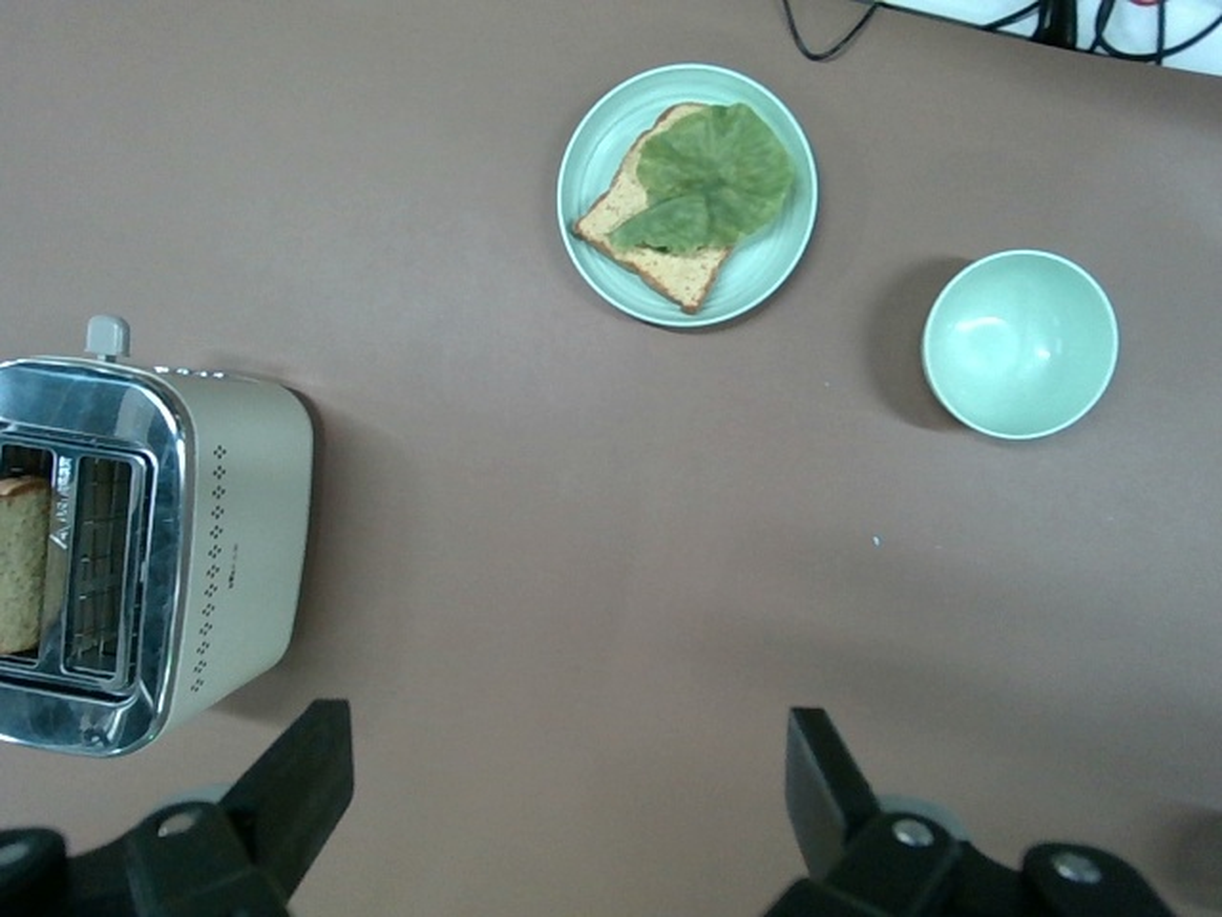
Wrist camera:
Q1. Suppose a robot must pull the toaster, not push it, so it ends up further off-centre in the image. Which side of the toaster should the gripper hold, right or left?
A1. Left

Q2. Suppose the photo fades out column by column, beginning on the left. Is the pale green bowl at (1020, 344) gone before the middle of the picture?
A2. No

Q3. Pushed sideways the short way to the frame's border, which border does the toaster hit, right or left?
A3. Left

